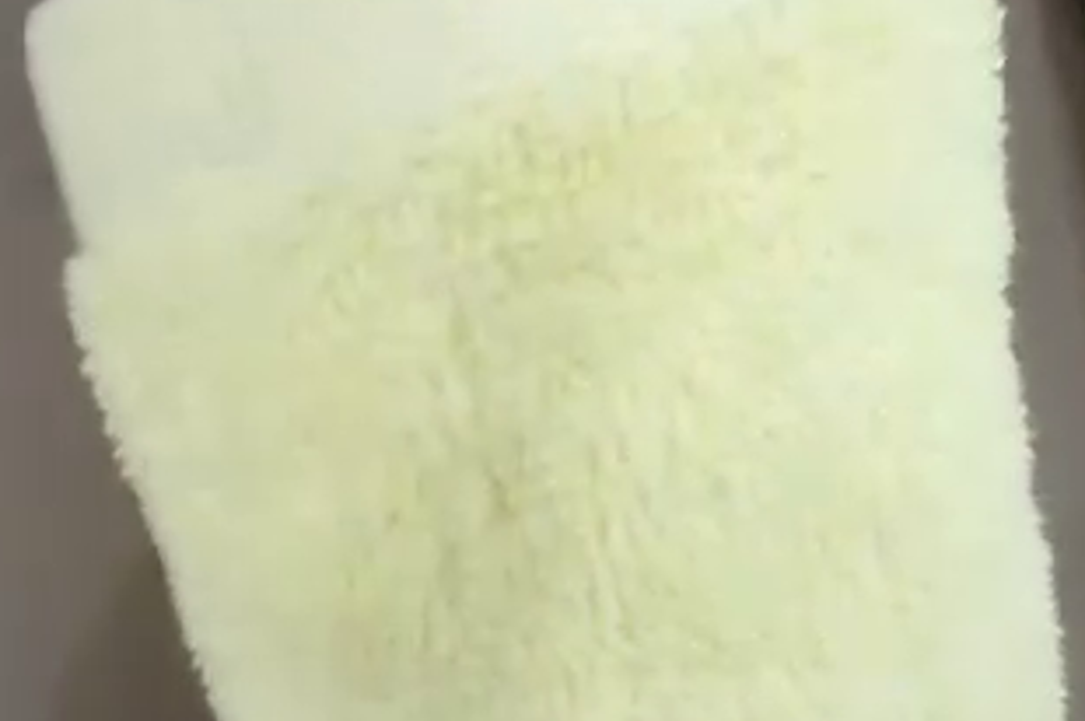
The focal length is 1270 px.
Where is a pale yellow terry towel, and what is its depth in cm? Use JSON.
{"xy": [523, 134], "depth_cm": 7.3}
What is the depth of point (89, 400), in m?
0.121
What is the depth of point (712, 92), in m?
0.075
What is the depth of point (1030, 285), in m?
0.205
